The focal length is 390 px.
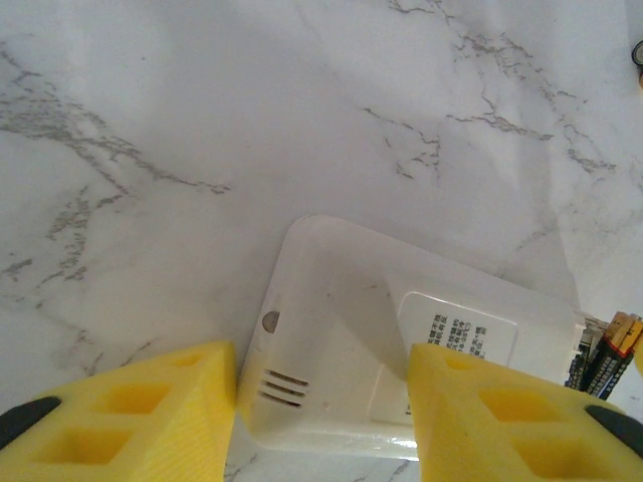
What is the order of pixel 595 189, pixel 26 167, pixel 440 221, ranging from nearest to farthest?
pixel 26 167
pixel 440 221
pixel 595 189

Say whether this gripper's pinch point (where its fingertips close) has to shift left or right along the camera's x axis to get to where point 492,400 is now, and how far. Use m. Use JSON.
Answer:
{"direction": "right", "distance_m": 0.030}

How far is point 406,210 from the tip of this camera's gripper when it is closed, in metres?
0.047

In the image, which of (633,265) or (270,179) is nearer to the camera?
(270,179)

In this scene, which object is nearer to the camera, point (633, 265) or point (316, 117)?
point (316, 117)

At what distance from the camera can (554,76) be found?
5.18 inches

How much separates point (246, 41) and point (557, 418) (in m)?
0.094

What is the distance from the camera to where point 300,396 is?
0.085m

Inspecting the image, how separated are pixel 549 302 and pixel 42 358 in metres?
0.131

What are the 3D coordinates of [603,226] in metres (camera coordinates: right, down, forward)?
(0.110, -0.005, 0.151)

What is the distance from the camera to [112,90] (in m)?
0.078

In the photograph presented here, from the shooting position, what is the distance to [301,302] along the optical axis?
0.084 m

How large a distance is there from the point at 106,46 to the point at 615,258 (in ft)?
0.609

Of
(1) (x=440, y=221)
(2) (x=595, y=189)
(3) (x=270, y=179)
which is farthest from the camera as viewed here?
(2) (x=595, y=189)

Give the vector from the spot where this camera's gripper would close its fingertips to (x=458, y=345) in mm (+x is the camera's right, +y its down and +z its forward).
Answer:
(34, -2, 5)

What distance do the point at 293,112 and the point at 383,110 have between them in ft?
0.084

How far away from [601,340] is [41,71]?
16.7 centimetres

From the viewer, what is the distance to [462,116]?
0.381 ft

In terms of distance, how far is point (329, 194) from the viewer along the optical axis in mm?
100

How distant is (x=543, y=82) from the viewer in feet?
0.425

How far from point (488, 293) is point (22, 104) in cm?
11.2

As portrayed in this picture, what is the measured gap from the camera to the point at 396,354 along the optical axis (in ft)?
0.304

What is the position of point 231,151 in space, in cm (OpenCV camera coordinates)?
(-2.0, -2.0, 8.9)

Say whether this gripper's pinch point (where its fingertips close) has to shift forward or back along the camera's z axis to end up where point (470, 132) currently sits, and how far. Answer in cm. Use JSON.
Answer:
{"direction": "forward", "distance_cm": 2.3}

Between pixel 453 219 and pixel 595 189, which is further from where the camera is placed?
pixel 595 189

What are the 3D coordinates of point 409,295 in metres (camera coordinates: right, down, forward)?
(0.021, 0.013, 0.093)

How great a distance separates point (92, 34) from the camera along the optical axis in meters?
0.075
